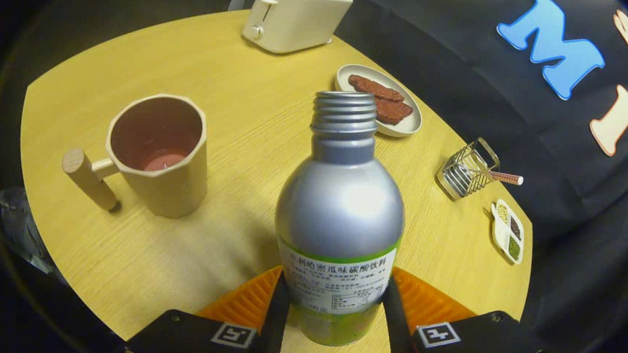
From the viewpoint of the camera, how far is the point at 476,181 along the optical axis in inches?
14.04

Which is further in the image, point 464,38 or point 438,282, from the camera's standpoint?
point 464,38

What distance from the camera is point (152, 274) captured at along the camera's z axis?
0.18 m

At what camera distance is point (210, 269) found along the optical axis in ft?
0.66

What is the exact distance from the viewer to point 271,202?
26.2cm

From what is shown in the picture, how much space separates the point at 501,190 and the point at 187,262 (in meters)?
0.65

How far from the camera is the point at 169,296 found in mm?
172

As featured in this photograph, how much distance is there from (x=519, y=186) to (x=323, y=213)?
831 mm

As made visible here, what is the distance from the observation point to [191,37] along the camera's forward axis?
413mm

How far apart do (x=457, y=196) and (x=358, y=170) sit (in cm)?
35.5

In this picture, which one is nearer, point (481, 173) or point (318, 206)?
point (318, 206)

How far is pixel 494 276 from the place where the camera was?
30.9 cm

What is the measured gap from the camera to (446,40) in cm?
49.3

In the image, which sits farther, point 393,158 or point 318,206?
point 393,158

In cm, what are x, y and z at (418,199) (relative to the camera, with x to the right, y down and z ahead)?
(15.9, 4.1, 34.5)

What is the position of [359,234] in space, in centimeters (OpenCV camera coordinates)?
(1.7, 2.5, 8.7)

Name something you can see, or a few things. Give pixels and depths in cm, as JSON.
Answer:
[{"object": "table", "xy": [215, 92], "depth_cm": 33.4}, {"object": "cup", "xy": [159, 153], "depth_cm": 21.8}, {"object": "bottle", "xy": [340, 218], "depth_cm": 8.7}]

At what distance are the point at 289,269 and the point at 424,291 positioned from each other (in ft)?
0.23
